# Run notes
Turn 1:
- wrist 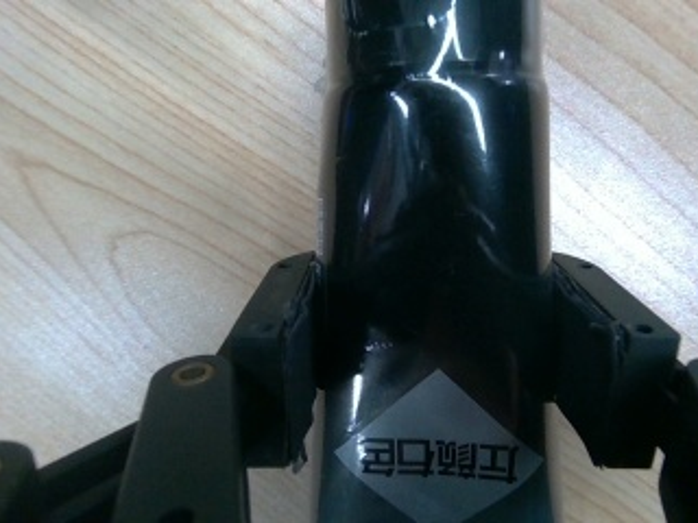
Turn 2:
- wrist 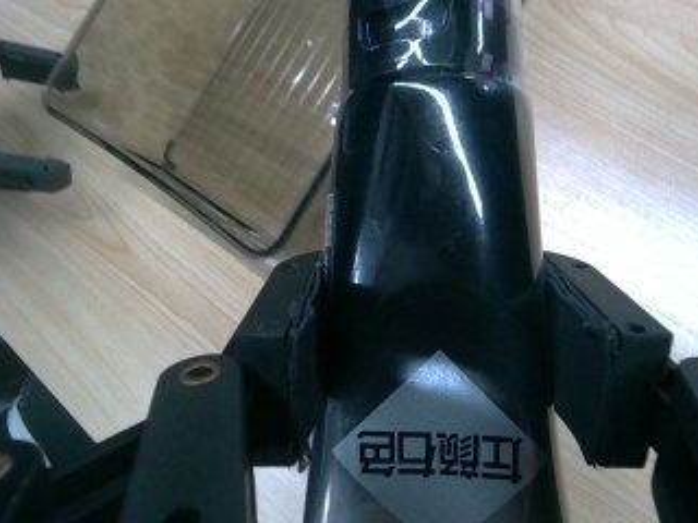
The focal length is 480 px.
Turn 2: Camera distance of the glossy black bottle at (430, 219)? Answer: 81 millimetres
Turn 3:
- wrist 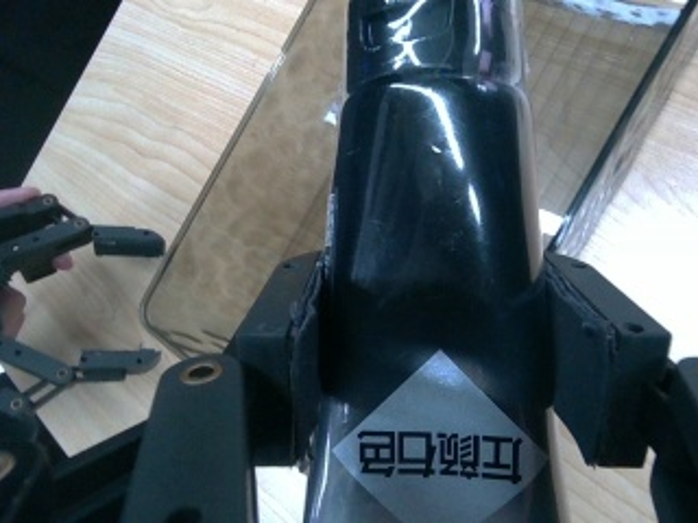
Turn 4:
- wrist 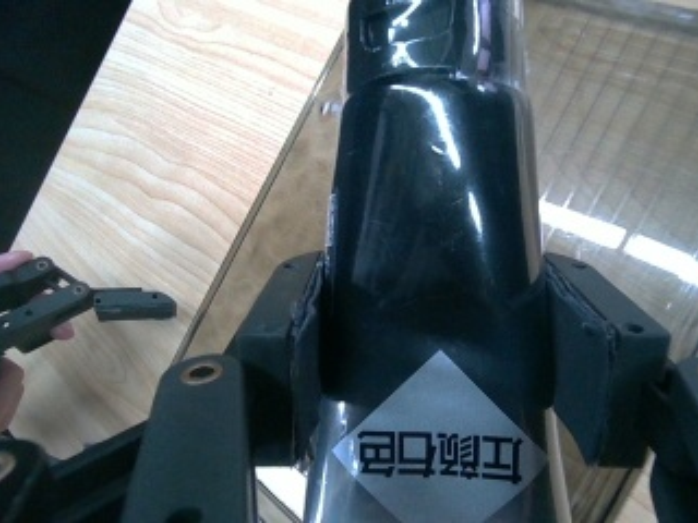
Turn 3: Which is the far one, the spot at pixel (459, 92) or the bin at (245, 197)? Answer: the bin at (245, 197)
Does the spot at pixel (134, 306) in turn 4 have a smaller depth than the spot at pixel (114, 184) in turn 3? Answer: yep
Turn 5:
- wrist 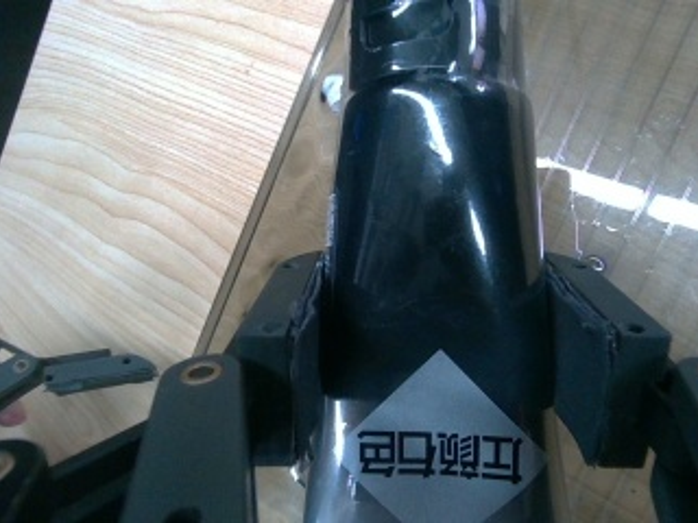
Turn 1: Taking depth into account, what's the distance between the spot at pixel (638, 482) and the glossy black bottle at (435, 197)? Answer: 91 millimetres
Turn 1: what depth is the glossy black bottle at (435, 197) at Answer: 69 millimetres
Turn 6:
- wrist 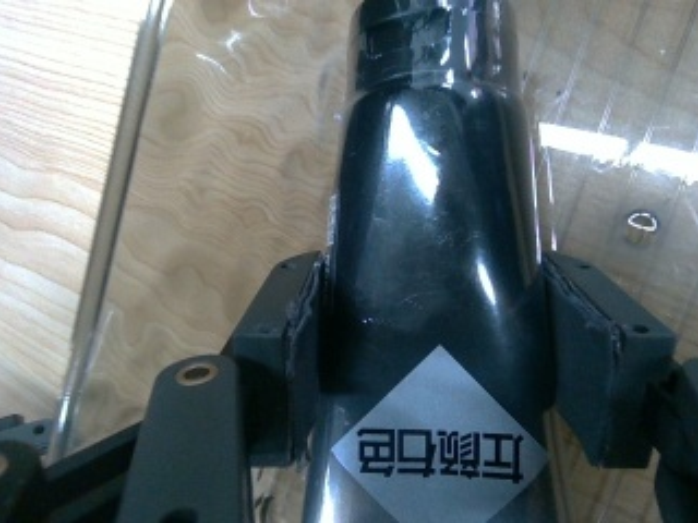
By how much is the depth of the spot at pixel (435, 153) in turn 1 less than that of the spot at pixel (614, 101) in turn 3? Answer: 153 millimetres
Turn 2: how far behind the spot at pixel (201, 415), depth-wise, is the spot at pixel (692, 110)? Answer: 131 millimetres
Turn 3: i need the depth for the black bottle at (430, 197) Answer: 82 millimetres
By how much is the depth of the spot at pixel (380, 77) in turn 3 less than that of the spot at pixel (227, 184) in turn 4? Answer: 217 millimetres
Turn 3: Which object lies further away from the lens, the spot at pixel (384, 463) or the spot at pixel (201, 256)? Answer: the spot at pixel (201, 256)
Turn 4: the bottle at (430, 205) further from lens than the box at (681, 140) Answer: nope
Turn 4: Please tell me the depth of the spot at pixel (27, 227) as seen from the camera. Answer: 406 millimetres
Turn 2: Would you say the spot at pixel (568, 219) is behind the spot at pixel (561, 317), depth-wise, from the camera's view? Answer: yep
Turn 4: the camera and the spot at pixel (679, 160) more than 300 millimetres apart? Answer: nope
